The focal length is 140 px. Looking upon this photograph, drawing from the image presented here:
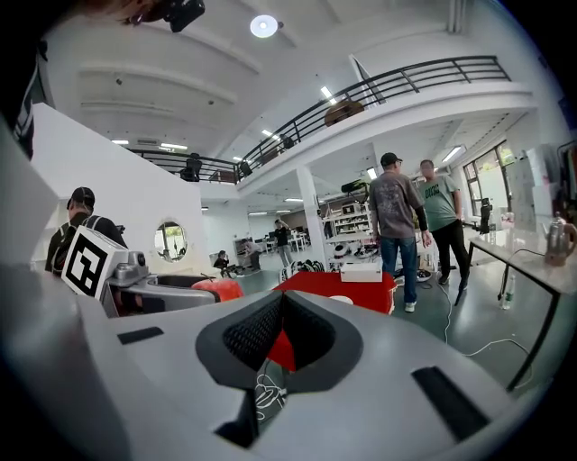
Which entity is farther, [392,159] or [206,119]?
[206,119]

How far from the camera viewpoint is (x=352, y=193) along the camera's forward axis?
2.291m

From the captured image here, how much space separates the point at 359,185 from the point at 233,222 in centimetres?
462.2

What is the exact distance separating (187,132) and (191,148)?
899 millimetres

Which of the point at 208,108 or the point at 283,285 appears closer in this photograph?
the point at 283,285

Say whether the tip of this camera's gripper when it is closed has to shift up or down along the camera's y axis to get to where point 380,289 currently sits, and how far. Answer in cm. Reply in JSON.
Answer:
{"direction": "down", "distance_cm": 27.7}

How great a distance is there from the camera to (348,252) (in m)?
2.658

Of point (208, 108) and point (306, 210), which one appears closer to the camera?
point (306, 210)

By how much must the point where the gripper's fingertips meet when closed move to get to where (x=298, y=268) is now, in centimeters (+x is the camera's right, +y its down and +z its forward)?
(22.2, 75.0, 239.3)

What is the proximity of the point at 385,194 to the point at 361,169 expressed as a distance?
3.220 m

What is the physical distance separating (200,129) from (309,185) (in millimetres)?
5082

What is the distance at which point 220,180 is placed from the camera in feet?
13.479

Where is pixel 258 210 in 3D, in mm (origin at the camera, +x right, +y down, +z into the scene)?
(-1264, -699, 5809)

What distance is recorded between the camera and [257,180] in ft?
11.646

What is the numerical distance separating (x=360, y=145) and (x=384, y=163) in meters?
1.100

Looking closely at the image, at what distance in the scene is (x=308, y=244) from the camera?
655.1cm

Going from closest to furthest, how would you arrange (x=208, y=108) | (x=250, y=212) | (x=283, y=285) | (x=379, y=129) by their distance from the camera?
(x=283, y=285) → (x=379, y=129) → (x=208, y=108) → (x=250, y=212)

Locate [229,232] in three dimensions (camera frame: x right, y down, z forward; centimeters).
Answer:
(-224.0, 25.0, 503.0)

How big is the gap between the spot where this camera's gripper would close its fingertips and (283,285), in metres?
0.904

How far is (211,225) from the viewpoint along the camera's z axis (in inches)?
180.63

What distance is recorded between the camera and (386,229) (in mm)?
1273

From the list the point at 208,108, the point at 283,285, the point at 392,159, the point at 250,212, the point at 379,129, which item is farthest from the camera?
the point at 250,212

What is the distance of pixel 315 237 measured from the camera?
8.814 feet

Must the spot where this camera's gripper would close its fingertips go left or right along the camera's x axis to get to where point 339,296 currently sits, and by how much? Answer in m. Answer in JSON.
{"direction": "right", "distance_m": 0.276}

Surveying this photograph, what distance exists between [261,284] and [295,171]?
2.722 metres

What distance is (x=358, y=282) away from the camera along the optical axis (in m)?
0.733

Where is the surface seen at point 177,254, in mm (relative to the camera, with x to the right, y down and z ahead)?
(-1503, 384, 1546)
